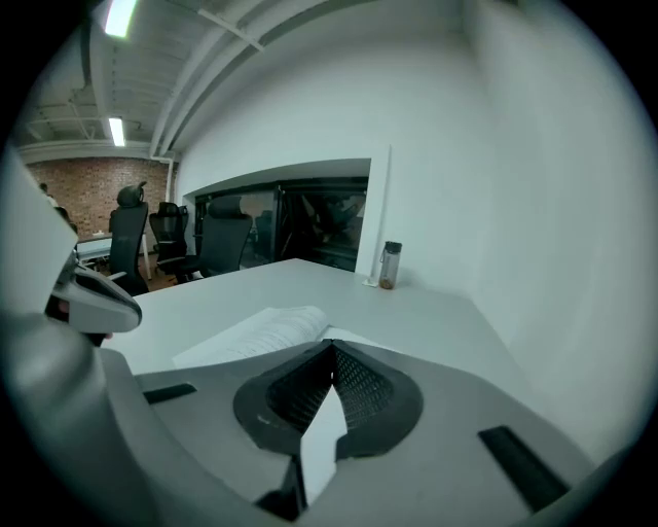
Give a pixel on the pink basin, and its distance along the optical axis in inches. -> I can't spot any pink basin.
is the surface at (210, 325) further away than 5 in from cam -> Yes
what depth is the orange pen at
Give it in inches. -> I'd need a view that shows the orange pen, and this one doesn't.
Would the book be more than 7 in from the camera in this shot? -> Yes
